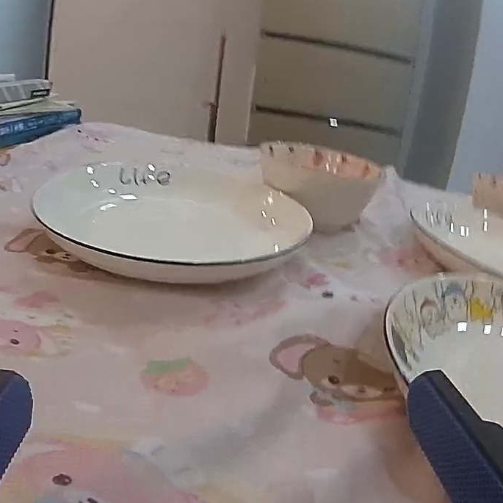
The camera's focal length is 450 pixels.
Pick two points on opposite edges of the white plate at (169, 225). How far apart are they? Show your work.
Real span ~ 18.3 cm
Opposite edges: (34, 214), (310, 234)
Span in the image = sqrt((310 - 34)**2 + (234 - 214)**2) = 277 px
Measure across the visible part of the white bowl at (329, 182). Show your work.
Real span ~ 9.8 cm
Opposite edges: (263, 175), (369, 200)
Span in the image = sqrt((369 - 263)**2 + (200 - 175)**2) = 109 px
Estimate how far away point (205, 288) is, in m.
0.27
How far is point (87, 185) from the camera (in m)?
0.35
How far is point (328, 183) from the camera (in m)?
0.36
